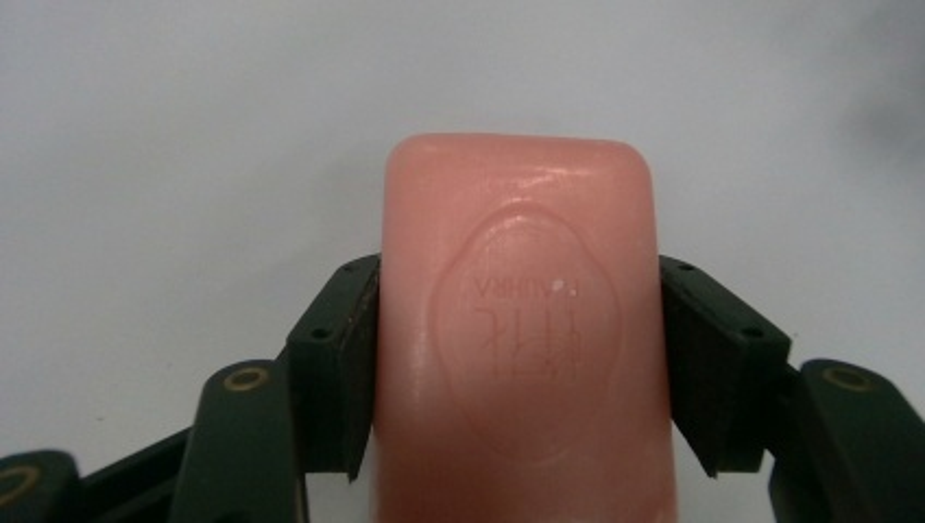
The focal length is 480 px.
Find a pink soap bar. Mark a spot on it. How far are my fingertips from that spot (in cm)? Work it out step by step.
Where the fingertips would meet: pixel (503, 293), depth: about 11.4 cm
Pink soap bar: pixel (524, 426), depth: about 7.6 cm
Ahead = object depth - fingertip depth = 7.6 - 11.4 = -3.8 cm
Right of the fingertips: about 0.0 cm
Down from the fingertips: about 1.9 cm
Straight-line distance = sqrt(ahead^2 + right^2 + down^2) = sqrt((-3.8)^2 + 0.0^2 + 1.9^2) = 4.2 cm
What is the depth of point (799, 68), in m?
0.142
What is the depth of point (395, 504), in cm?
7.5
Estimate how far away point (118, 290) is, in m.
0.117
